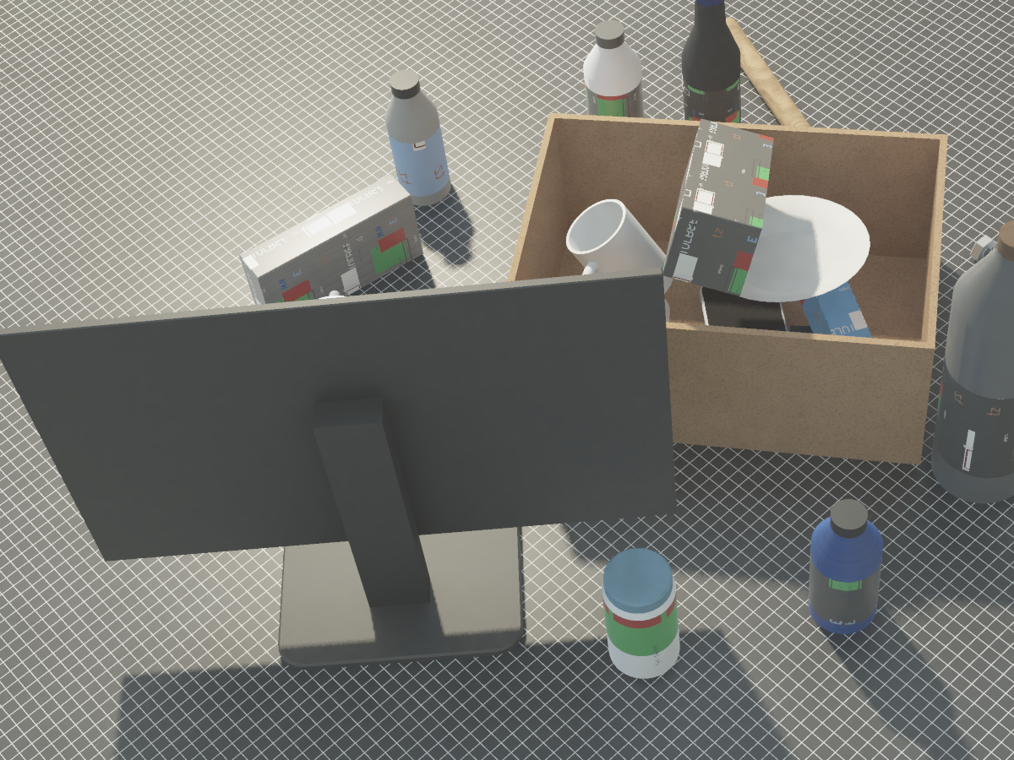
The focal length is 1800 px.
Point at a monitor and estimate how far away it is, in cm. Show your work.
Position in the image: (365, 445)
Edges: (77, 507), (673, 452)
Span in the image = √((673 - 77)² + (507 - 452)²) = 599 px
Actual span ≈ 50.6 cm
Distance = focal length × actual span / span in the image = 1800 × 50.6 / 599 = 152.1 cm
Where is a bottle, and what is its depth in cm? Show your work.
Position in the image: (845, 569)
Edges: (809, 564), (880, 568)
Span in the image = √((880 - 809)² + (568 - 564)²) = 71 px
Actual span ≈ 5.8 cm
Distance = focal length × actual span / span in the image = 1800 × 5.8 / 71 = 147.0 cm
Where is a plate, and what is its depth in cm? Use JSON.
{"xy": [804, 249], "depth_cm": 168.8}
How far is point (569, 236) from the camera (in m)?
1.717
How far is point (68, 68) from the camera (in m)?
2.143
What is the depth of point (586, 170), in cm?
180.5
